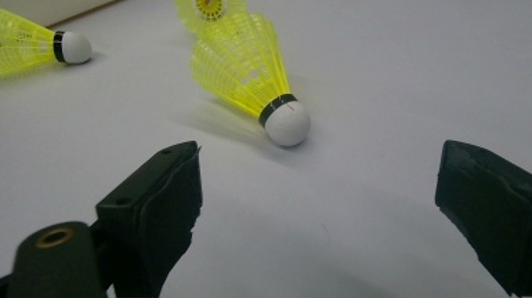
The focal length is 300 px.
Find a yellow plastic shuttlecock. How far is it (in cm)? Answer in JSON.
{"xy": [236, 62], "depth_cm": 17.5}
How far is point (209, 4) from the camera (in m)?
0.282
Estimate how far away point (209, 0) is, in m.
0.281
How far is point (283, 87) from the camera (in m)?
0.175
